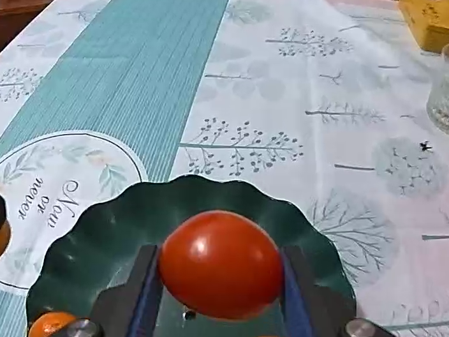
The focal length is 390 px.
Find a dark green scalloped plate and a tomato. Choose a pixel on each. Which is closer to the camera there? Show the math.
Dark green scalloped plate: at (91, 260), depth ≈ 30.1 cm
Tomato: at (219, 262), depth ≈ 10.0 cm
Comparison: 10.0 < 30.1
Closer to the camera: tomato
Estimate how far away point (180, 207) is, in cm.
33.3
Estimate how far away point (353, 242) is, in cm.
31.8
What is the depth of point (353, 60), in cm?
51.6
